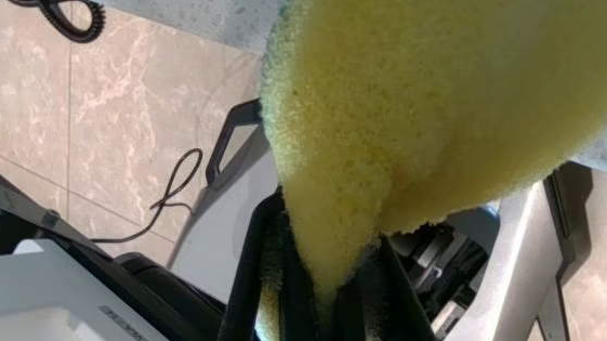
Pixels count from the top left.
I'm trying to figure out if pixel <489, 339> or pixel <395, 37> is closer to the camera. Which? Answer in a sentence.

Pixel <489, 339> and pixel <395, 37> differ in depth, and the closer of them is pixel <395, 37>.

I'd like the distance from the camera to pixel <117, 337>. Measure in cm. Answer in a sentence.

In this image, the depth of pixel <117, 337> is roughly 40.2 cm.

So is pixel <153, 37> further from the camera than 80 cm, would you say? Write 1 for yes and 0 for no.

1

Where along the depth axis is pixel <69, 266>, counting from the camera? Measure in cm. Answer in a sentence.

The distance between the lens and pixel <69, 266> is 44.4 cm.

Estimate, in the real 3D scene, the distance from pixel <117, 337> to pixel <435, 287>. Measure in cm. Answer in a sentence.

In the real scene, pixel <117, 337> and pixel <435, 287> are separated by 79.8 cm, point to point.

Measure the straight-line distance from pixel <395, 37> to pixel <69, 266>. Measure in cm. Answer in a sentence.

The distance of pixel <395, 37> from pixel <69, 266> is about 38.8 cm.

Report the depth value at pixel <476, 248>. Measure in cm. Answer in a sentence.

Judging by eye, pixel <476, 248> is 109.8 cm from the camera.

